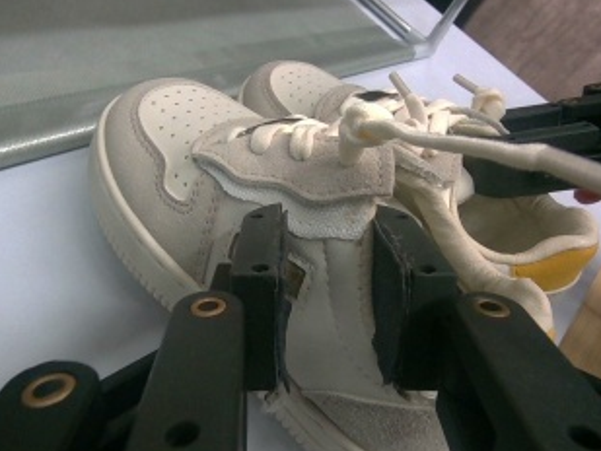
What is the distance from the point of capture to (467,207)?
18.1cm

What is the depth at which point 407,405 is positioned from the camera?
9.6 centimetres

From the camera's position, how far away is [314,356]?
101mm

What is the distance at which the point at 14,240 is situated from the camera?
14.5 centimetres

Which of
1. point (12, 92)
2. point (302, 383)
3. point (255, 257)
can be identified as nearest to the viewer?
point (255, 257)

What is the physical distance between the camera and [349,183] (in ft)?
0.330

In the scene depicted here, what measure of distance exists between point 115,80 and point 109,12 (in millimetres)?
60

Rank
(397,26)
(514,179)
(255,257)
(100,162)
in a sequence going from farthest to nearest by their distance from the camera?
(397,26) → (514,179) → (100,162) → (255,257)

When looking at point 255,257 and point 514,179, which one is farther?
point 514,179

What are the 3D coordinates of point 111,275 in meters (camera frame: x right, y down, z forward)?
(-0.069, 0.018, 0.151)

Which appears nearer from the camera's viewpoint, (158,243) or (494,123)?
(158,243)

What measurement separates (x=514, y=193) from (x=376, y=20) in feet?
0.899

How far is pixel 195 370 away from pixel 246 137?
7.9cm

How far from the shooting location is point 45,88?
7.35 inches

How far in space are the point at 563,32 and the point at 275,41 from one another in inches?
42.13

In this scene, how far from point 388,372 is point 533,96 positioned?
41.1cm

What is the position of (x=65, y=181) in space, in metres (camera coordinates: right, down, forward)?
(-0.095, -0.018, 0.166)

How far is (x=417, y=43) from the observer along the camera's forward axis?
35.6 cm

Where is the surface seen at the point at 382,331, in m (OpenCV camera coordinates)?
(0.017, 0.022, 0.089)

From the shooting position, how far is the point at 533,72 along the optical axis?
1118mm

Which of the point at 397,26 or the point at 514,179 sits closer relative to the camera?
the point at 514,179

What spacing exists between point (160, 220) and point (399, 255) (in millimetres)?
68

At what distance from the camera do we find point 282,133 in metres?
0.121
